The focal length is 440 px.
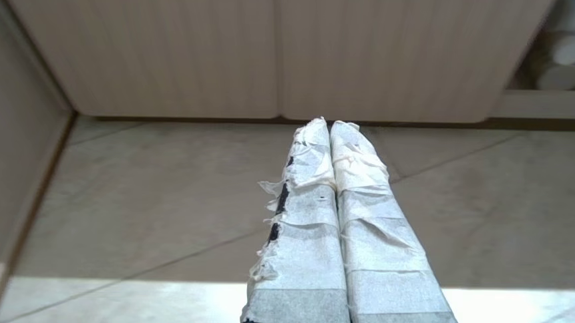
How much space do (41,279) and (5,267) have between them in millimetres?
66

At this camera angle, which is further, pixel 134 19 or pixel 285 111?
pixel 285 111

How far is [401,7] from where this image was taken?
2.243ft

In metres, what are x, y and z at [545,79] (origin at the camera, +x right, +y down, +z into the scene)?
(0.535, -0.169, 0.888)

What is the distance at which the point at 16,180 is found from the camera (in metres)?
0.803

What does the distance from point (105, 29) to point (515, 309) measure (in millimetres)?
849

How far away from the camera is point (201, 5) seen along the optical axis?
69.1cm

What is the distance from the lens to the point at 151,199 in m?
0.872

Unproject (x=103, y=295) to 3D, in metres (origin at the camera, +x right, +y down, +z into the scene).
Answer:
(-0.319, 0.233, 0.753)

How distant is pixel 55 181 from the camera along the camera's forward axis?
0.896 metres

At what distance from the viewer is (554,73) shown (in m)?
0.871

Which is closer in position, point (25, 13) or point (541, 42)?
point (25, 13)

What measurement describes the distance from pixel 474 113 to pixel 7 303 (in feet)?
3.103

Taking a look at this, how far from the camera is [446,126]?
975mm

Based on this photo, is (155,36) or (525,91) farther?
(525,91)

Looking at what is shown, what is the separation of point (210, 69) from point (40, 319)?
20.61 inches

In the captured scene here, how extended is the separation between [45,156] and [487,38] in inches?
34.32

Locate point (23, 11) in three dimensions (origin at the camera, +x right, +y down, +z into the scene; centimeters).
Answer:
(-43.6, -24.7, 71.8)

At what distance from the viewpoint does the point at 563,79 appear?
878 millimetres

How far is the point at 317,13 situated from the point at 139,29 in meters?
0.301

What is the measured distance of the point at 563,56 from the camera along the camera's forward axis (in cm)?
82.7
